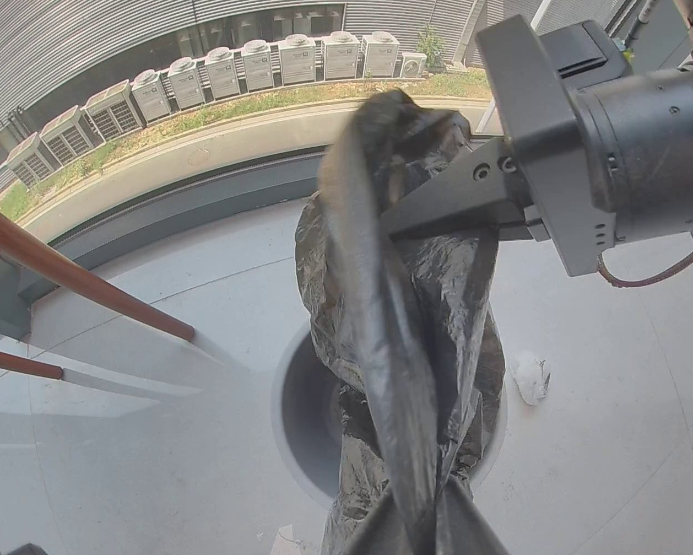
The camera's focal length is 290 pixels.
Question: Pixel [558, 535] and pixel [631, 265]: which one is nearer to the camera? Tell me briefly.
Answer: Pixel [558, 535] is the nearer one.

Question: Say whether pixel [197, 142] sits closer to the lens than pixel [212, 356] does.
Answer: Nope.

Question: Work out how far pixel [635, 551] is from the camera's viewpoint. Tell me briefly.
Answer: 24.4 cm from the camera.

